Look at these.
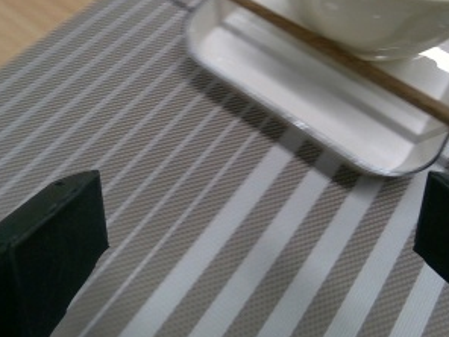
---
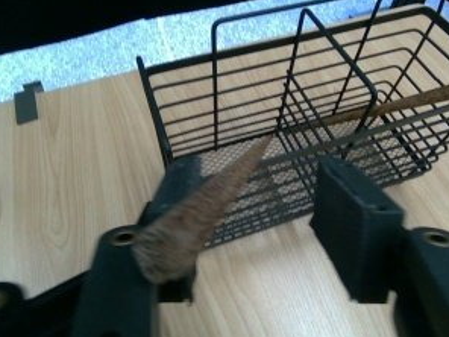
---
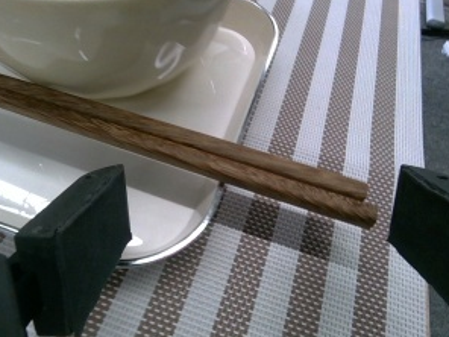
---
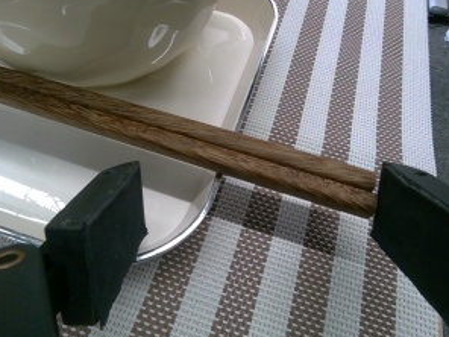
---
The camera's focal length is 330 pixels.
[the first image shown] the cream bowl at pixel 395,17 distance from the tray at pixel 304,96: 6 centimetres
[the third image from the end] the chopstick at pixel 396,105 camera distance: 22 centimetres
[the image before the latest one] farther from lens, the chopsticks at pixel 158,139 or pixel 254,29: pixel 254,29
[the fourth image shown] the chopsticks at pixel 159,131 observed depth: 11 centimetres
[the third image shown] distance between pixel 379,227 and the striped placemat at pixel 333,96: 7 centimetres
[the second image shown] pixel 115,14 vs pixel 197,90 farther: pixel 115,14
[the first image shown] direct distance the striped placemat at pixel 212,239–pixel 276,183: 4 centimetres
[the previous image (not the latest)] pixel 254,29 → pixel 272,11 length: 4 centimetres
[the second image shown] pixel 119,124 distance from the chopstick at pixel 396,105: 25 centimetres
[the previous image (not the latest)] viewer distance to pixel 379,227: 13 centimetres
